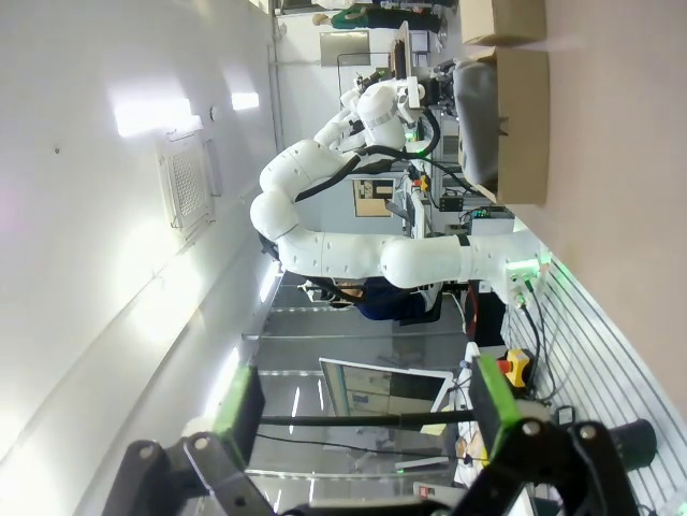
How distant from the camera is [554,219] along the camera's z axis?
1.713 feet

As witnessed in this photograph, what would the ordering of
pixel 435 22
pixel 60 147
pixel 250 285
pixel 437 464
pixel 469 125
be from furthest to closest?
pixel 250 285, pixel 435 22, pixel 437 464, pixel 60 147, pixel 469 125

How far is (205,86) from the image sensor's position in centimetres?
314.2

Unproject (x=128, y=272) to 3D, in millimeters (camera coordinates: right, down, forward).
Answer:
(-1317, 42, 2107)

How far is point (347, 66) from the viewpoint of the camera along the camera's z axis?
5.23 meters

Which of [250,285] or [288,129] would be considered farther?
[288,129]

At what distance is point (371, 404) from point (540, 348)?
56.9cm

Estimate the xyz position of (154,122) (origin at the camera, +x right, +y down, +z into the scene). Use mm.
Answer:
(-1331, -1006, 2354)

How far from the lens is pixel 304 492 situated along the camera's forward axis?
268.7cm

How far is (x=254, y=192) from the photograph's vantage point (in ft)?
15.21

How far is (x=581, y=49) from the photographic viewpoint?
368mm

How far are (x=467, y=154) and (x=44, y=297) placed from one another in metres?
1.80

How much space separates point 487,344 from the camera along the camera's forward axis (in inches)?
89.37

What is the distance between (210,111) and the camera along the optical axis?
129.62 inches

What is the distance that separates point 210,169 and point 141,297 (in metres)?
1.55

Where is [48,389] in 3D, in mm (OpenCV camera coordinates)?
(-1371, 576, 1355)

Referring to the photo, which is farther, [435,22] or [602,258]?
[435,22]

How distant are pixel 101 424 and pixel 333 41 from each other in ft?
18.09

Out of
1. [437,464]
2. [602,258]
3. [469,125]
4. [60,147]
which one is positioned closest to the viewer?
[602,258]

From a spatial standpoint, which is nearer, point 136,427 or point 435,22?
point 136,427

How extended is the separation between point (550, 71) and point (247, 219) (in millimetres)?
4055

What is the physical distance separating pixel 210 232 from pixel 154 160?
3.372 feet

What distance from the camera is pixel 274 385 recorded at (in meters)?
3.68
